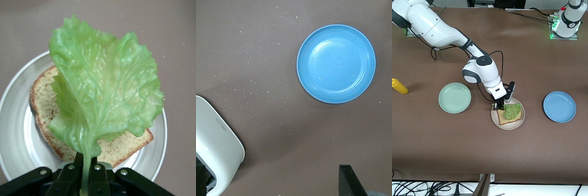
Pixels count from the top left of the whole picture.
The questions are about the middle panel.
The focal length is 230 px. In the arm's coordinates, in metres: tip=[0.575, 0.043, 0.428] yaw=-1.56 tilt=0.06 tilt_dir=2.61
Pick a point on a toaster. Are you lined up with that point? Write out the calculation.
Toaster: pixel (219, 137)
Spot straight below the gripper: (288, 85)
Error right in the picture ≈ -0.160 m
Error up in the picture ≈ -0.105 m
Picture right, in the arm's axes = (cos(yaw), sin(yaw)) = (cos(-1.56), sin(-1.56)) = (0.011, -1.000)
Picture up, in the arm's axes = (-sin(yaw), cos(yaw)) = (1.000, 0.011)
Move = error right * picture right + error up * picture up = -0.160 * (0.011, -1.000) + (-0.105) * (1.000, 0.011) = (-0.107, 0.159) m
Goal = tip + move = (0.575, 0.043) + (-0.107, 0.159) = (0.468, 0.202) m
Distance to move = sqrt((-0.107)^2 + 0.159^2) = 0.192 m
Lined up (within 0.02 m)? 0.192 >= 0.02, so no
